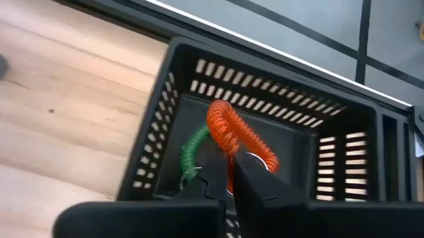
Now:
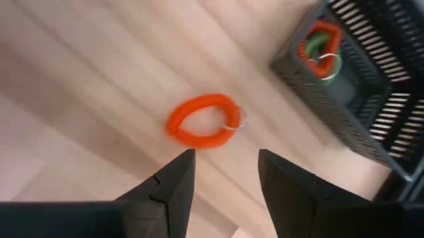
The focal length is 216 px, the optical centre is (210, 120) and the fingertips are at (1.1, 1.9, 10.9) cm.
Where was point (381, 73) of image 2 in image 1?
[296, 125]
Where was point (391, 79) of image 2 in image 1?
[309, 125]
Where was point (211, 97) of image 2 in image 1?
out of view
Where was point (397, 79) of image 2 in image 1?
[314, 125]
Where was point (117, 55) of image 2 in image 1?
out of view
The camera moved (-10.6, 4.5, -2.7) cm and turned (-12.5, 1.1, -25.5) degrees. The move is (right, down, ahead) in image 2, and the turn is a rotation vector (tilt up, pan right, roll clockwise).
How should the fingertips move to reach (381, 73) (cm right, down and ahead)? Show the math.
In image 1: (296, 125)
Lens distortion: small
Corrected for the turn = (296, 125) rotated by (12.5, -1.1, 25.5) degrees = (291, 115)
Parallax in x = 291 - 381 = -90 px
Pixels from centre = 291 - 210 = 81 px
Depth = (focal length · move right - pixels from centre · move ahead) / parallax = (216 · (-10.6) - 81 · (-2.7)) / (-90) = (-2289.6 - (-218.7)) / (-90) = -2070.9 / (-90) = 23.0 cm
Right of the camera ≈ 18.5 cm
Down from the camera ≈ -5.0 cm
From the fingertips = (right, down, depth) - fingertips = (18.5, -5.0, 23.0) - (1.1, 1.9, 10.9) = (17.4, -6.9, 12.1) cm
Between the fingers? no
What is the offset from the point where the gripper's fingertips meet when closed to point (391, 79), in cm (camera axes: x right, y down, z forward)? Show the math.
In image 1: (309, 125)
Lens distortion: small
Corrected for the turn = (309, 125) rotated by (12.5, -1.1, 25.5) degrees = (302, 120)
Parallax in x = 302 - 391 = -89 px
Pixels from centre = 302 - 210 = 92 px
Depth = (focal length · move right - pixels from centre · move ahead) / parallax = (216 · (-10.6) - 92 · (-2.7)) / (-89) = (-2289.6 - (-248.4)) / (-89) = -2041.2 / (-89) = 22.9 cm
Right of the camera ≈ 19.5 cm
Down from the camera ≈ -4.5 cm
From the fingertips = (right, down, depth) - fingertips = (19.5, -4.5, 22.9) - (1.1, 1.9, 10.9) = (18.4, -6.4, 12.0) cm
Between the fingers? no
